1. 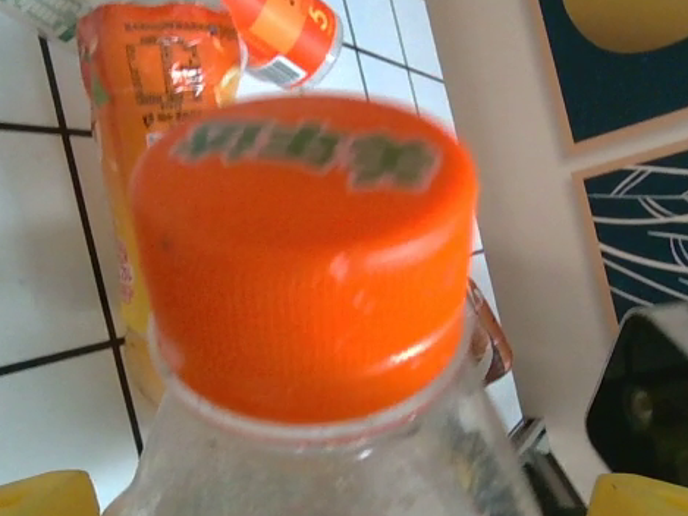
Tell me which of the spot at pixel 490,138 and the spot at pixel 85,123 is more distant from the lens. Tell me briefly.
The spot at pixel 490,138 is the more distant one.

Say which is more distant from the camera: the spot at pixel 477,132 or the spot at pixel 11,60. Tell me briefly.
The spot at pixel 477,132 is farther.

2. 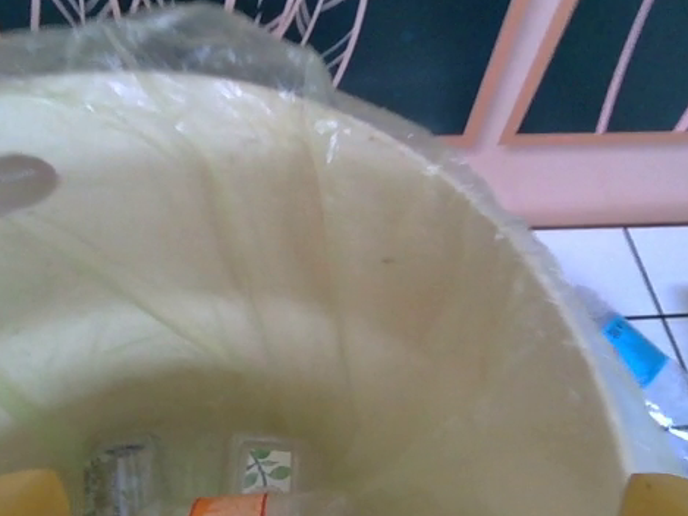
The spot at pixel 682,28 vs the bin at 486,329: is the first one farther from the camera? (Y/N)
Y

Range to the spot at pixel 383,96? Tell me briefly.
I'd say 0.418 m.

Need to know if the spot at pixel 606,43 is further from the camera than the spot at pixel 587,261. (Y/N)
N

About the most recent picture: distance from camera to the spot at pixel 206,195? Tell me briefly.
0.236 m or so.

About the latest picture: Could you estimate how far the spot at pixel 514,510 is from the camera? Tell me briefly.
About 0.169 m from the camera.

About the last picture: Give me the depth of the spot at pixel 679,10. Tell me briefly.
Approximately 0.389 m.

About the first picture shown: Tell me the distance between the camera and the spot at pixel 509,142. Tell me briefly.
I'd say 0.711 m.

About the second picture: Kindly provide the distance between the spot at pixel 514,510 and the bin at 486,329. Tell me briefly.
I get 0.055 m.

